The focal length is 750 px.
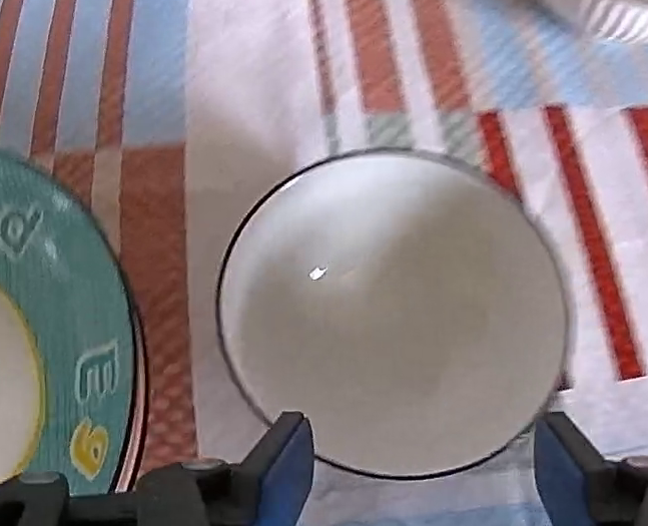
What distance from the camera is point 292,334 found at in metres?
0.273

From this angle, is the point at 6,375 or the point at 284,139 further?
the point at 284,139

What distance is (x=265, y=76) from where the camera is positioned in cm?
35.9

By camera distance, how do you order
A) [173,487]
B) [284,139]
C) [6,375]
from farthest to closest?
[284,139]
[6,375]
[173,487]

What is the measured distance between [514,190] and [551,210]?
0.064 ft

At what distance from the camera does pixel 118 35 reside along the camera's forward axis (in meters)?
0.371

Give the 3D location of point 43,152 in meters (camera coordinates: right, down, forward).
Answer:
(-0.135, -0.052, 0.338)

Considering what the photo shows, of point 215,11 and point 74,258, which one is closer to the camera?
point 74,258

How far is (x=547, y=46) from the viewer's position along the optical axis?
1.226 ft

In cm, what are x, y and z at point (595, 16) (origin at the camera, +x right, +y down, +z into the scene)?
(13.0, -12.1, 33.4)

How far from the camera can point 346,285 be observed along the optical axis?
0.292 metres

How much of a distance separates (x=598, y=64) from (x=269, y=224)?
21.8cm

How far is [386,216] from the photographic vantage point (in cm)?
28.1

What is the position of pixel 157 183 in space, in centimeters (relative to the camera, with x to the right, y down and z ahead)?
(-7.5, -3.5, 33.1)

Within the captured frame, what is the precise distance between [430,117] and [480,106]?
27mm

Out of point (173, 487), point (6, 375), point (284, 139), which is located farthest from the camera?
point (284, 139)

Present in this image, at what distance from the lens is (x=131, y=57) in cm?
36.4

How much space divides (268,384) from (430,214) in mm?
87

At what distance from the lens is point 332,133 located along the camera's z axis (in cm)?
34.4

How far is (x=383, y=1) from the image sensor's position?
1.263 feet

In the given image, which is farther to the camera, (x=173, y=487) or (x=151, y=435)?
(x=151, y=435)

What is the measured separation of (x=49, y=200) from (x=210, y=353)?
0.088 m
